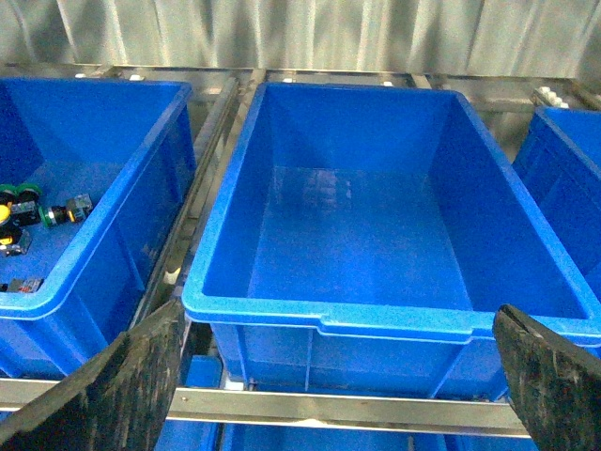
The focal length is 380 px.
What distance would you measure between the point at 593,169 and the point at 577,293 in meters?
0.273

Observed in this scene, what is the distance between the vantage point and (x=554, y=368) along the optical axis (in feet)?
0.256

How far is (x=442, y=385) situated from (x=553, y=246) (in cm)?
18.3

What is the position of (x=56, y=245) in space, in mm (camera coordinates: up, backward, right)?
(-26, -585, -383)

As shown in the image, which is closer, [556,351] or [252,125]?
[556,351]

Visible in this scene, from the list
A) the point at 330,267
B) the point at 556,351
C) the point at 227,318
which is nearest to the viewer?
the point at 556,351

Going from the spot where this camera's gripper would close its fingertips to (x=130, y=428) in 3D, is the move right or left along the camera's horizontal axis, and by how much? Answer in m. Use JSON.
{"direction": "left", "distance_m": 0.044}

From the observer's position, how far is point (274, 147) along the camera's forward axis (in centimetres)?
76.3

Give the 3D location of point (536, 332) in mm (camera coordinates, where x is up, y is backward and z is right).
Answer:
(-24, -85, 54)

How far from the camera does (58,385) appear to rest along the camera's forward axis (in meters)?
0.068

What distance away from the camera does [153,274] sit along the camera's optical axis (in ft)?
1.671

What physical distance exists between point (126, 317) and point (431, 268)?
435 mm

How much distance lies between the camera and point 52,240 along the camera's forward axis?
0.592m

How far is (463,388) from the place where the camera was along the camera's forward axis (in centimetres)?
40.7

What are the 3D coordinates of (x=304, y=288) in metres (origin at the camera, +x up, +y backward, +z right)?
(-0.087, -0.544, 0.007)

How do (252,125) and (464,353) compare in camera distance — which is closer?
(464,353)

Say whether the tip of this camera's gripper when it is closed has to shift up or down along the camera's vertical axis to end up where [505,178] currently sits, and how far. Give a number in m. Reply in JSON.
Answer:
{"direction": "up", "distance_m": 0.084}

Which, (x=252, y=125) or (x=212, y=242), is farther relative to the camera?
(x=252, y=125)

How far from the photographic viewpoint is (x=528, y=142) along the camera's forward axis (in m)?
0.659

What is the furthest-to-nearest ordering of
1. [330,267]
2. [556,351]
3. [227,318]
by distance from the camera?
[330,267]
[227,318]
[556,351]

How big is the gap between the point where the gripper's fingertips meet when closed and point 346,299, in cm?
44.1

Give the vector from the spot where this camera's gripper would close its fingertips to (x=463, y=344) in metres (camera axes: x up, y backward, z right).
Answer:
(-0.074, -0.206, 0.126)

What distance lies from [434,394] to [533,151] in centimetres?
46.4

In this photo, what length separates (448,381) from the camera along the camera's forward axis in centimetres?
39.7

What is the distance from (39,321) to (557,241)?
0.500m

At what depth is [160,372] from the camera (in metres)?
0.086

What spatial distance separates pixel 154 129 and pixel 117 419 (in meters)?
0.534
